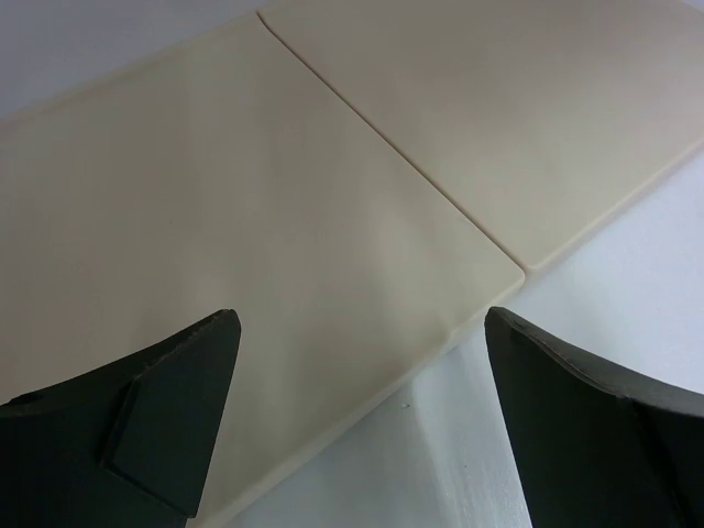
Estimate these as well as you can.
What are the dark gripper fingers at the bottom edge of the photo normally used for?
Grasping and holding objects

Say the depth of the spot at pixel (579, 32). Use meters. Tell me briefly.
Looks like 0.276 m.

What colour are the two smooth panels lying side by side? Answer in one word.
Cream

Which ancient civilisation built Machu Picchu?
The Inca

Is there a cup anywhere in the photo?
No, there isn't.

How far does the spot at (275, 198) sit from the spot at pixel (246, 177) in meters? Tell me briefly.
~0.021 m

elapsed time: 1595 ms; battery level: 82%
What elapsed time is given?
The elapsed time is 1595 ms.

